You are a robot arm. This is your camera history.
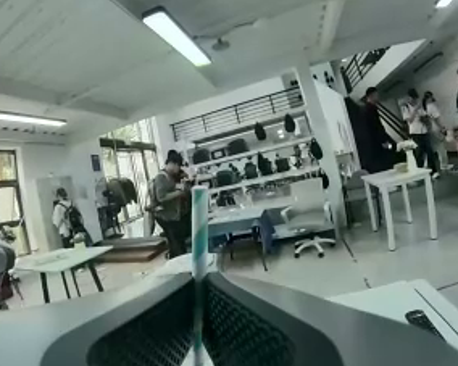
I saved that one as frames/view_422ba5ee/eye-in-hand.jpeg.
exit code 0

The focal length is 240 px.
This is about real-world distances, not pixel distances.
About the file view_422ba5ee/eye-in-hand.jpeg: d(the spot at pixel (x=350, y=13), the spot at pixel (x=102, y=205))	5.53 m
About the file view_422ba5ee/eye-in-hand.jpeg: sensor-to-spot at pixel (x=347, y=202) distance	3.57 m
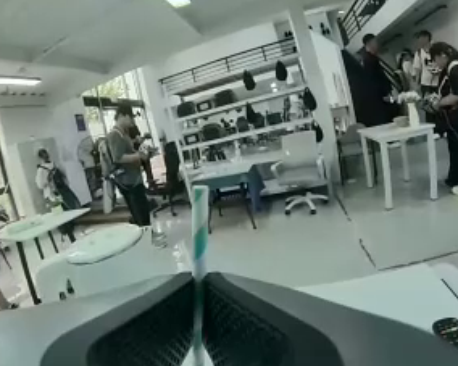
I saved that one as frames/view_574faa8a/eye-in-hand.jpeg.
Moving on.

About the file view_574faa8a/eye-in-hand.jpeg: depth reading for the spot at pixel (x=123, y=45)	3.39 m
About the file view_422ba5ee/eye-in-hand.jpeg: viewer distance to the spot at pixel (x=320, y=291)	2.07 m
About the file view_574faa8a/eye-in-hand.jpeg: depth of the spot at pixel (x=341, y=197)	2.85 m
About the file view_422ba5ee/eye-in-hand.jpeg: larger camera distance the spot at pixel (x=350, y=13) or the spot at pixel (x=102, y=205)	the spot at pixel (x=102, y=205)
